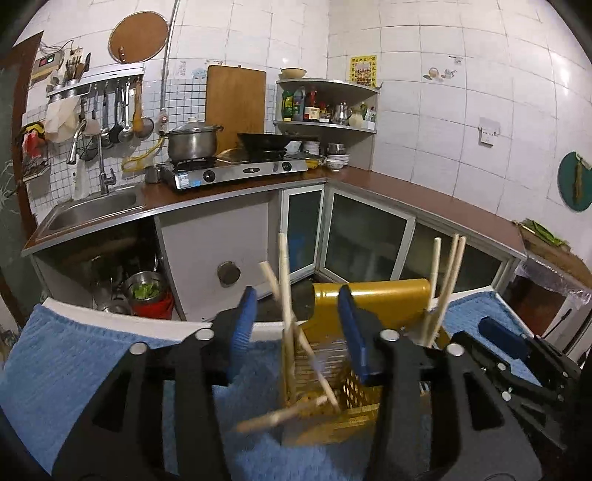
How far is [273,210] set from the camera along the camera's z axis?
1.164 m

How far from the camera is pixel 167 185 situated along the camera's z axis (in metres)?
0.986

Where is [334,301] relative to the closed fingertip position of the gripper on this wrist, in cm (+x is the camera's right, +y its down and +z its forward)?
(2.8, 1.3, 2.9)

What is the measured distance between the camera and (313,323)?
16.6cm

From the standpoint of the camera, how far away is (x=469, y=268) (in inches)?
31.52

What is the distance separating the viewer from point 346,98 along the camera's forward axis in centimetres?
150.3

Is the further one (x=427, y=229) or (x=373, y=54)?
(x=373, y=54)

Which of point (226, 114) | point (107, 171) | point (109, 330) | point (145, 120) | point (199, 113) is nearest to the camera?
point (109, 330)

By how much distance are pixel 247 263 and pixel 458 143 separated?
1.488 m

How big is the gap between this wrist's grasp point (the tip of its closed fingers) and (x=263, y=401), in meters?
0.183

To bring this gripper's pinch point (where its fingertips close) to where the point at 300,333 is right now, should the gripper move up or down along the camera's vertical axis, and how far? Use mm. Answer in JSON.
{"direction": "down", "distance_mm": 36}

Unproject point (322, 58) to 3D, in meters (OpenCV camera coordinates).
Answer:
(0.230, -1.556, 1.552)

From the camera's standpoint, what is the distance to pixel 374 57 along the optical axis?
4.216ft

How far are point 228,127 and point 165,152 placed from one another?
1.438ft

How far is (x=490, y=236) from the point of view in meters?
0.685

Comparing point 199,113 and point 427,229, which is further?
point 199,113

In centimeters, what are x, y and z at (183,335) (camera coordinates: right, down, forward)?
(-16.2, 14.3, 27.9)

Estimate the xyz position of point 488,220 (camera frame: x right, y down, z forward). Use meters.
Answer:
(1.010, -0.083, 0.882)

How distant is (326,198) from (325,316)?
1.184 meters

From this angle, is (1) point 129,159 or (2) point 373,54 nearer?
(1) point 129,159

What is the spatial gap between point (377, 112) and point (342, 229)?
0.960 metres

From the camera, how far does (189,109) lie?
3.635 feet

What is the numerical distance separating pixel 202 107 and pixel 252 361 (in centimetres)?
140.4

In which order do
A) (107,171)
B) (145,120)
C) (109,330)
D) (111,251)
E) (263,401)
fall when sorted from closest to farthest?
1. (263,401)
2. (109,330)
3. (111,251)
4. (107,171)
5. (145,120)

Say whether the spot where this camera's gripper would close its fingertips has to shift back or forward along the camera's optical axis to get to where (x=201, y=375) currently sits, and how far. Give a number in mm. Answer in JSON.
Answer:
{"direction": "back", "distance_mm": 74}

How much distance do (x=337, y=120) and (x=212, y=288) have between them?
1336 mm

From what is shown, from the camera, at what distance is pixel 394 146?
4.751ft
